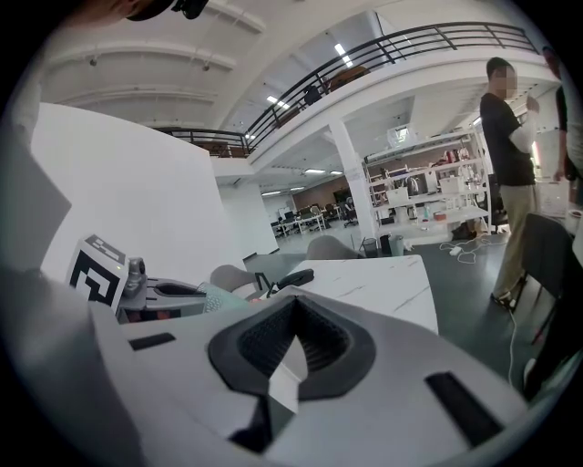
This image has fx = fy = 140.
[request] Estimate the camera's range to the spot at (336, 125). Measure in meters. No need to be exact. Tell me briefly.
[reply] 1.9 metres.
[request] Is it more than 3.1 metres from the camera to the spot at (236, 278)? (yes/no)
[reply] no
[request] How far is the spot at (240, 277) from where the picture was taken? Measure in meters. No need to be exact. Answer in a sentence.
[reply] The camera is 1.3 metres from the spot at (240, 277).
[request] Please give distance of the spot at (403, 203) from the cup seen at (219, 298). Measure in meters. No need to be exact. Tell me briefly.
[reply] Roughly 2.4 metres in a straight line.
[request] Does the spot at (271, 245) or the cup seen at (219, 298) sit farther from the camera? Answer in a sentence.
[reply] The spot at (271, 245) lies farther out.
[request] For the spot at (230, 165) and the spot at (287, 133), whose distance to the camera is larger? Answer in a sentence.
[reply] The spot at (230, 165) is further away.
